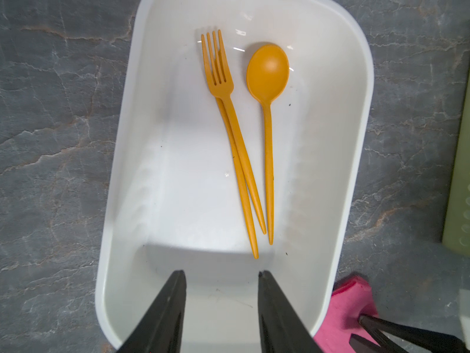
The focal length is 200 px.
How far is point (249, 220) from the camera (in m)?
0.195
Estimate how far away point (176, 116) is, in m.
0.181
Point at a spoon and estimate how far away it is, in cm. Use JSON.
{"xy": [268, 65], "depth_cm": 17.6}
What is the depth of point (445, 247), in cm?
25.7
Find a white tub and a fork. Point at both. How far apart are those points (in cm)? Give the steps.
White tub: pixel (174, 226), depth ≈ 18.9 cm
Fork: pixel (217, 72), depth ≈ 18.1 cm
Gap across the image ≈ 13.9 cm
Depth gap = 18.9 − 18.1 = 0.8 cm
Total distance = √(gap across the image² + depth gap²) = √(13.9² + 0.8²) = 13.9 cm
